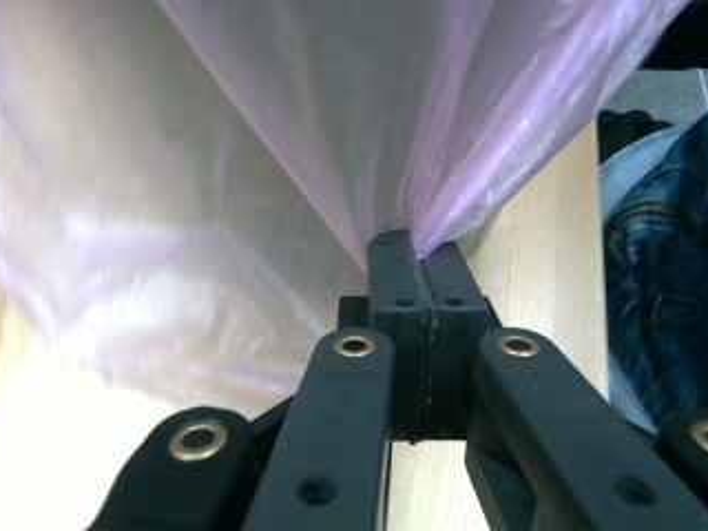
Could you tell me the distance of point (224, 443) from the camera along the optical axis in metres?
0.058

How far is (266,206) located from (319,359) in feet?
0.535

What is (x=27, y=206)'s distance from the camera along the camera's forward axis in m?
0.232

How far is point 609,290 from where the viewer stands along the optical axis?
0.887 ft

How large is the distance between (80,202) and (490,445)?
8.81 inches

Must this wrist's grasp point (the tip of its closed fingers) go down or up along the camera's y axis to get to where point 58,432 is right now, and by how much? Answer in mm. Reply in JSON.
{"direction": "down", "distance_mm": 52}

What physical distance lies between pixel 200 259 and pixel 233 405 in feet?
0.232

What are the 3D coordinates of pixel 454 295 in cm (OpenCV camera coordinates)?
(1.9, 0.6, 9.0)

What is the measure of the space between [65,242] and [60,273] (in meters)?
0.017

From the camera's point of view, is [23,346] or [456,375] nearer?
[456,375]

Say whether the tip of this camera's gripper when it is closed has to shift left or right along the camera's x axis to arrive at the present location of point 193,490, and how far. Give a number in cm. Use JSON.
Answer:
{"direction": "left", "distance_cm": 3.0}

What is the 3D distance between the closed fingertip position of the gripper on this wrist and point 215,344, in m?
0.110

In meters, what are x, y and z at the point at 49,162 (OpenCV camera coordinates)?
(-0.147, -0.050, 0.236)

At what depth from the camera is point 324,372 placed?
69 mm

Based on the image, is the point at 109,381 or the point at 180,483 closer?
the point at 180,483

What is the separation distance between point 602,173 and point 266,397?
27.8cm

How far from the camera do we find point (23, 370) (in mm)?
188

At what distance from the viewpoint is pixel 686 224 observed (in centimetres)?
25.2

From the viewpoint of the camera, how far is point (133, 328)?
198 mm

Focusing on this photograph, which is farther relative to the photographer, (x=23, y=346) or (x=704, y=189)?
(x=704, y=189)

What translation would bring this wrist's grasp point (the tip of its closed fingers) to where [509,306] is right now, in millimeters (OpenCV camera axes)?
(54, 10, 93)

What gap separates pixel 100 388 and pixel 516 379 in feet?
0.556

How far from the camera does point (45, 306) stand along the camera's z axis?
20.4 cm

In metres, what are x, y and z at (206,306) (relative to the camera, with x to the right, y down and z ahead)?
(-0.062, 0.017, 0.205)

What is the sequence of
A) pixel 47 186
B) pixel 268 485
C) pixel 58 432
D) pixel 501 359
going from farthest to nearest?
pixel 47 186, pixel 58 432, pixel 501 359, pixel 268 485

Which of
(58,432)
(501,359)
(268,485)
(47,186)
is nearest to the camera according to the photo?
(268,485)

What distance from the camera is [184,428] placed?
0.199 ft
